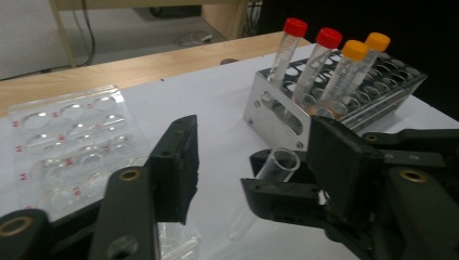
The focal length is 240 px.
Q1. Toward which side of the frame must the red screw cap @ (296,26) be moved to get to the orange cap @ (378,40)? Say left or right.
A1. right

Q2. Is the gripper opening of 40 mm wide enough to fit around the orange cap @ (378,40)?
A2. yes

